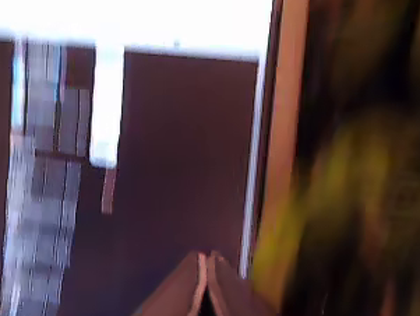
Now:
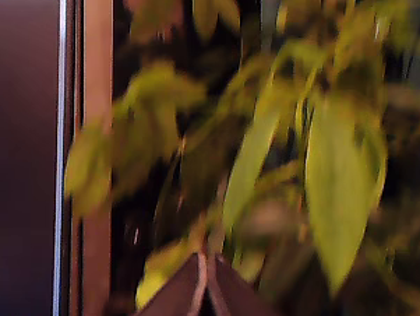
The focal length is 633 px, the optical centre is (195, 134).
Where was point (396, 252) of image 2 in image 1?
out of view
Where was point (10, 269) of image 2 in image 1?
out of view
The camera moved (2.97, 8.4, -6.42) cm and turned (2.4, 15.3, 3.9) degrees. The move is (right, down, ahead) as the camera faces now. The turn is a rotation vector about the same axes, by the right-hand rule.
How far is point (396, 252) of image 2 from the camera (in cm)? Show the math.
Match in image 1: out of view, so can't triangulate
Depth by eye ~ 45.2 cm
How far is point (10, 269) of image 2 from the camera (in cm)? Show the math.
Match in image 1: out of view, so can't triangulate
Depth by eye ~ 50.3 cm
